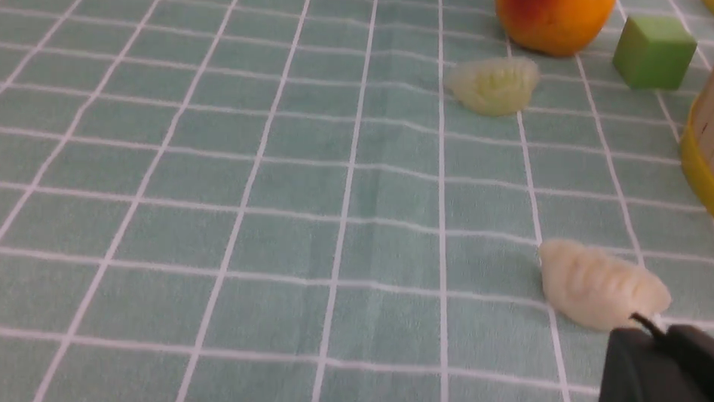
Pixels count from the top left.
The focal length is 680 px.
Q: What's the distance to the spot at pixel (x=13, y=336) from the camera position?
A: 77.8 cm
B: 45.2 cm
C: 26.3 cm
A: C
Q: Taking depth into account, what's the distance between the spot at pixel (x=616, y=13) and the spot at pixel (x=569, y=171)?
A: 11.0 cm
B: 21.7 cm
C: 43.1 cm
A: B
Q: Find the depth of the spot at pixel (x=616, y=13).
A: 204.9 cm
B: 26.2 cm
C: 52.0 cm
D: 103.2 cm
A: C
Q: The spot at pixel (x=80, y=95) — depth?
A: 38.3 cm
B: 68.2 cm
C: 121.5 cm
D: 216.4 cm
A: A
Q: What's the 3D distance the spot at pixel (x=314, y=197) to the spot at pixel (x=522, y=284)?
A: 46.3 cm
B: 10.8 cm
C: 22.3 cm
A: B
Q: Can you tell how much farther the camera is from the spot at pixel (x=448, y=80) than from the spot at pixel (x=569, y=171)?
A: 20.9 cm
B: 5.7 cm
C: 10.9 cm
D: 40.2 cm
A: B
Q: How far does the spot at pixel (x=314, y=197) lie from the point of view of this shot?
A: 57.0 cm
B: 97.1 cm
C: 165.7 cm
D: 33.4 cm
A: D
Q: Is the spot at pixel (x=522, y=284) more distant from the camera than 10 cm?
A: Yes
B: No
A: A
